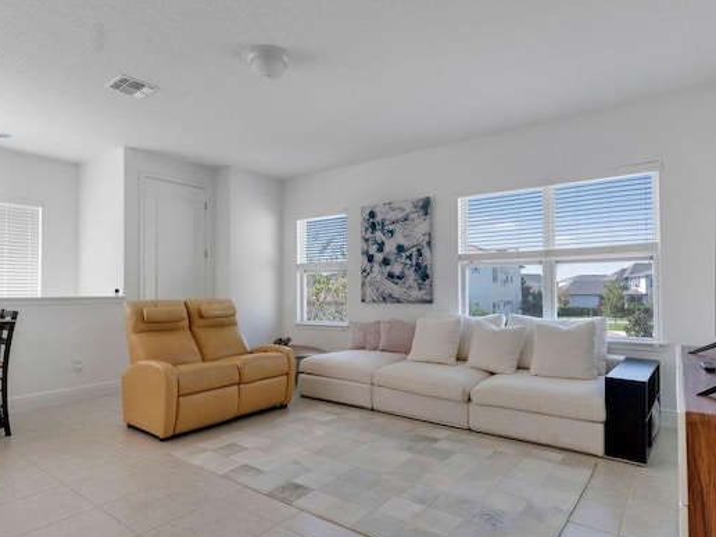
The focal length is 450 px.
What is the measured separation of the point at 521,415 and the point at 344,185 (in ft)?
11.5

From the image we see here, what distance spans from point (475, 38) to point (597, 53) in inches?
33.8

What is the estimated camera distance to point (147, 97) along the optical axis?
11.9ft

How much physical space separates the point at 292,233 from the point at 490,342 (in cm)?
333

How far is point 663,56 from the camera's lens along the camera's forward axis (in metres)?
2.97

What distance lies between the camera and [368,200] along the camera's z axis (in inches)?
215

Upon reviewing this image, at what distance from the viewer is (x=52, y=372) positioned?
14.4ft

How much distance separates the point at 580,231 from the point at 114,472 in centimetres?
404

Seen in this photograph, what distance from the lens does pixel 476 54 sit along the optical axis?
2950 millimetres

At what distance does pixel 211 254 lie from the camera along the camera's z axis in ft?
19.1

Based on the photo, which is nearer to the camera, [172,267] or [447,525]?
[447,525]

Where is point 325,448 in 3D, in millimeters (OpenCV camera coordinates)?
(-229, 1269, 3165)

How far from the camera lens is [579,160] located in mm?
4003

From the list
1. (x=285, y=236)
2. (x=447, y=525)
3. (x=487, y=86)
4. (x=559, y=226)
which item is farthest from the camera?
(x=285, y=236)

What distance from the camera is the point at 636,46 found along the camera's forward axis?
9.34 ft

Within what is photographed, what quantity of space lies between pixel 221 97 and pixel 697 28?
3.22 m

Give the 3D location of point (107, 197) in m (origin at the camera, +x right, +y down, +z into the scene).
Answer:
(-2.81, -0.79, 5.09)

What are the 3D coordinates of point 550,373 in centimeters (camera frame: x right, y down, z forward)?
(150, 82, 352)

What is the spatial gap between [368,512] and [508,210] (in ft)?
10.5

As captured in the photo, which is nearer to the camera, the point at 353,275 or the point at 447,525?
the point at 447,525

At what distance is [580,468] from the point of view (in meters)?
2.81

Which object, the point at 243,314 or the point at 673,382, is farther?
the point at 243,314

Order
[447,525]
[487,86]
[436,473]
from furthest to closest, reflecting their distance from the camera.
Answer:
[487,86]
[436,473]
[447,525]
